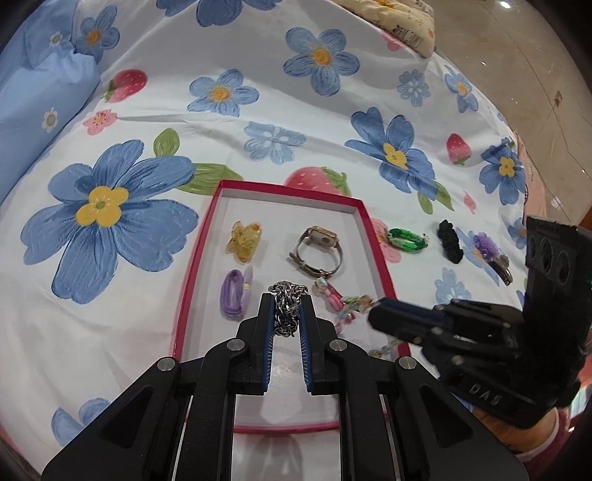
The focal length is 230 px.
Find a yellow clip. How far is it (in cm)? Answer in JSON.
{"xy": [245, 239], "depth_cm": 24.7}
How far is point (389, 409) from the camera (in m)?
0.056
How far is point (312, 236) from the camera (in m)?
0.287
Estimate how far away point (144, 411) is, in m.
0.047
